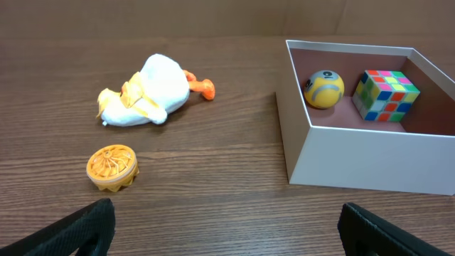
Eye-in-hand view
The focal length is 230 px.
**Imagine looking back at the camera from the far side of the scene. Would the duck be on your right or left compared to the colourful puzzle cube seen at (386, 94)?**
Right

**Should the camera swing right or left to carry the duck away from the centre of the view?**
Right

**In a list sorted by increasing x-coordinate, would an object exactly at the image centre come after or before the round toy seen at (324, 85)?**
Before

